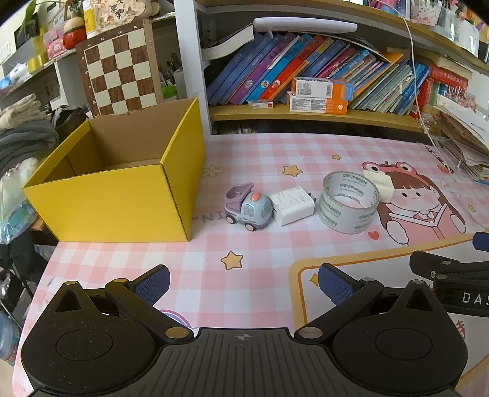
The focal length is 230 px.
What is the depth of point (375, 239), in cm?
26.9
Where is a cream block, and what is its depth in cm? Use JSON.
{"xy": [384, 186], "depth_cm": 30.4}
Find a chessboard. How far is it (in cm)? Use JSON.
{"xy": [121, 70], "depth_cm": 30.2}
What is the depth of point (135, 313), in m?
0.066
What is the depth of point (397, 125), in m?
0.485
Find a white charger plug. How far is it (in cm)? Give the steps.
Location: (292, 205)
Opposite edges: (273, 211), (312, 199)
Size in pixels = sqrt((312 - 273)^2 + (211 - 199)^2) = 41 px
True size ≈ 5.5 cm
Distance from the camera = focal length * true size / size in pixels = 230 * 5.5 / 41 = 30.9 cm
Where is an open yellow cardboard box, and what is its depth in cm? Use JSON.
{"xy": [122, 195], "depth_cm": 22.3}
